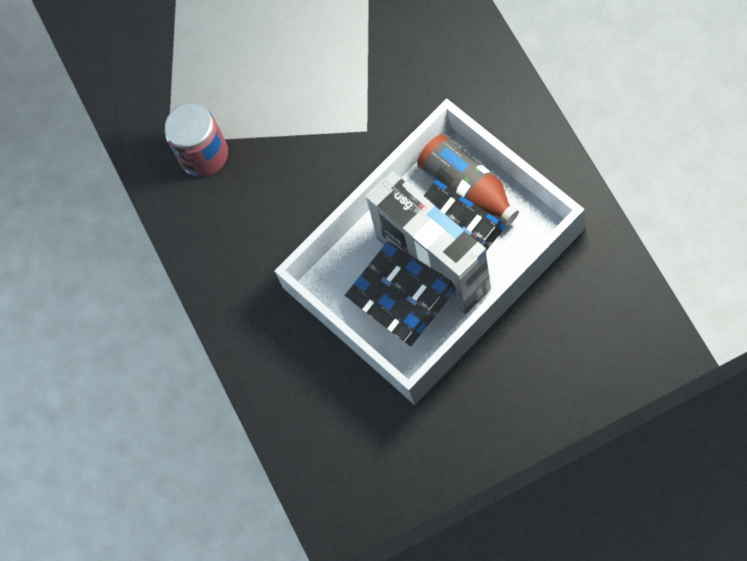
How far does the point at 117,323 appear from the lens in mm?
4191

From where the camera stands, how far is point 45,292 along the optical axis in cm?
424.3

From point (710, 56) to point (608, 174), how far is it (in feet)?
1.167

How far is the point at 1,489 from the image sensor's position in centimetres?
408.8

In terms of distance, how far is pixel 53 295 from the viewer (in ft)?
13.903

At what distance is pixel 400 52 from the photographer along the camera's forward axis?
129.23 inches

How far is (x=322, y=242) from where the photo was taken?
122.92 inches

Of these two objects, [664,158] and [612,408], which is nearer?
[612,408]

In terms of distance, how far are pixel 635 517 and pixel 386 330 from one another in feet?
1.685

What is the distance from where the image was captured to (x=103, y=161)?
14.245 ft

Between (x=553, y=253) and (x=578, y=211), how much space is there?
8.2cm

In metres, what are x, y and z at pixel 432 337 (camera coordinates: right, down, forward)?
(0.095, 0.090, 3.081)

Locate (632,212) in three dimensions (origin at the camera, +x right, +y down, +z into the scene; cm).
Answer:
(55.0, -14.5, 411.4)

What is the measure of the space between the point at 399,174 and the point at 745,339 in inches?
43.95

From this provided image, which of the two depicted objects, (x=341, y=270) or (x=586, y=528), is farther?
(x=341, y=270)

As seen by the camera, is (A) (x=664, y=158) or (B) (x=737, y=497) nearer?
(B) (x=737, y=497)

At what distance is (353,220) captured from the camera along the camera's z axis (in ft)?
10.366
